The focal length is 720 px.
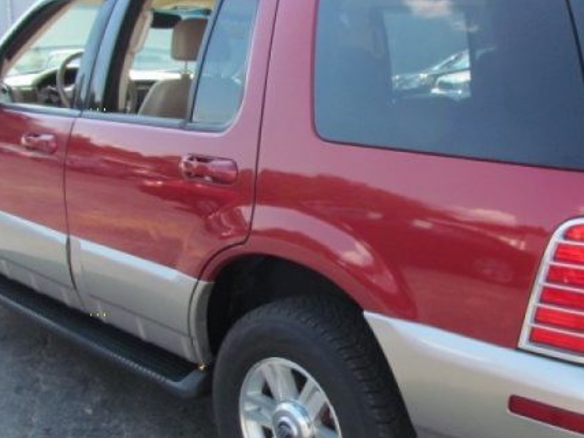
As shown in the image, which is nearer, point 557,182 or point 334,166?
point 557,182

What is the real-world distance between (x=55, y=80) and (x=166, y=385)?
2.50 meters

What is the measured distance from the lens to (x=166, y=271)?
9.26 feet

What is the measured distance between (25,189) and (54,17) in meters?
0.89

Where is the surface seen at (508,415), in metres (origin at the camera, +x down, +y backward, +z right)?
(0.52, -1.85, 0.57)

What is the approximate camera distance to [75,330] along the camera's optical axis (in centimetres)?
335

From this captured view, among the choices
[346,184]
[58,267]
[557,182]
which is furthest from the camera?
[58,267]

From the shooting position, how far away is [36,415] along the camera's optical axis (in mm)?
3431

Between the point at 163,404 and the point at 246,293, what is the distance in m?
1.03

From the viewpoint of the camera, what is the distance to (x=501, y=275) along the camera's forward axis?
1833 mm

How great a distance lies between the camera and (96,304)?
10.9ft

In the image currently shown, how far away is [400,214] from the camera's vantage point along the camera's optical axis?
6.63 feet

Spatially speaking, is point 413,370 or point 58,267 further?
point 58,267

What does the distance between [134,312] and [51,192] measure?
2.43 ft

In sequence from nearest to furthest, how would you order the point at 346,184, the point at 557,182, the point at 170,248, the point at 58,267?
the point at 557,182, the point at 346,184, the point at 170,248, the point at 58,267

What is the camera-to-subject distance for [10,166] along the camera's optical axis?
3666 millimetres

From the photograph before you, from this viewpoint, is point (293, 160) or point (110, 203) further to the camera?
point (110, 203)

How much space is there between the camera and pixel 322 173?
2239 mm

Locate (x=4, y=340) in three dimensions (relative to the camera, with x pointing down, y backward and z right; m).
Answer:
(0.69, -4.27, -1.62)

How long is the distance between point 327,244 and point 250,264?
0.54 meters

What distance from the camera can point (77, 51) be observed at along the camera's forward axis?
4.61 m

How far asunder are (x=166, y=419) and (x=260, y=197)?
1.48 metres

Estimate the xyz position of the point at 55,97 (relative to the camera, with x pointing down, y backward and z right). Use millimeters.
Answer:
(-651, -4097, -1269)
